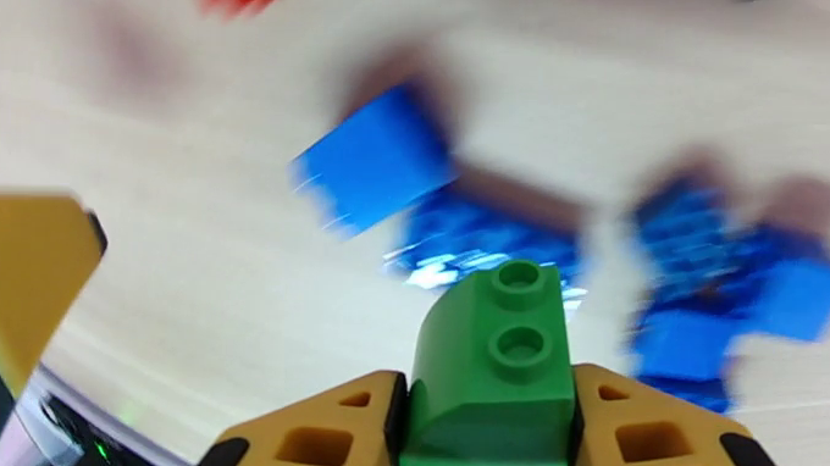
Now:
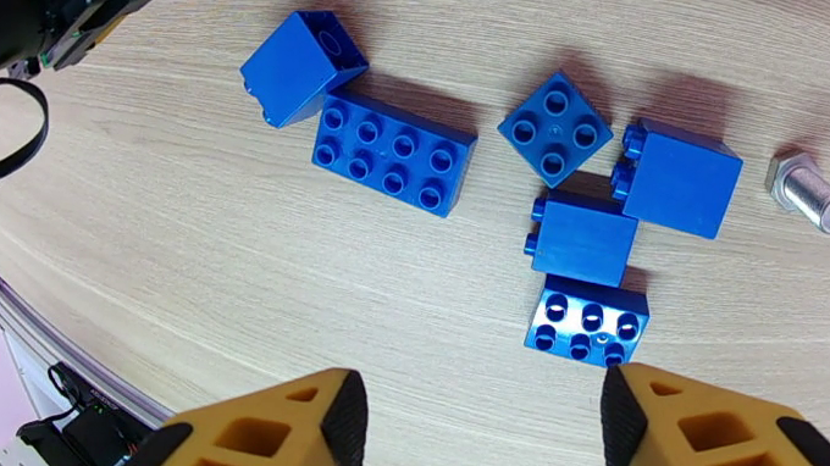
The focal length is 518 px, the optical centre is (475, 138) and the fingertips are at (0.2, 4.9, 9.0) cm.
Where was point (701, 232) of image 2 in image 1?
[800, 336]
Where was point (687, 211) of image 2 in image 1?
[793, 319]
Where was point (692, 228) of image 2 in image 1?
[793, 334]
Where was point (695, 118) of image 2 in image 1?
[803, 218]
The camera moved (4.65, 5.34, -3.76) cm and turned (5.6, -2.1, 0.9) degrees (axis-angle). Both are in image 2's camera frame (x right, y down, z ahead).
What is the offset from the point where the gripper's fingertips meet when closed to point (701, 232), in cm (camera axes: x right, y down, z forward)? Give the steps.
Same point in image 1: (800, 336)
Lens distortion: too large to triangulate
Depth by eye: about 17.3 cm
Right of the camera: about 8.2 cm
Down from the camera: about 3.4 cm
Offset = (right, down, depth) - fingertips = (8.2, 3.4, 17.3) - (0.2, 4.9, 9.0) = (8.0, -1.5, 8.3) cm
If I closed now, would that point be between the fingertips? no
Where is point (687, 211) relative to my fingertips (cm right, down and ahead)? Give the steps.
Same point in image 1: (793, 319)
Lens distortion: too large to triangulate
Depth by eye: about 17.2 cm
Right of the camera: about 7.6 cm
Down from the camera: about 2.6 cm
Offset = (right, down, depth) - fingertips = (7.6, 2.6, 17.2) - (0.2, 4.9, 9.0) = (7.4, -2.3, 8.2) cm
If I closed now, would that point be between the fingertips? no
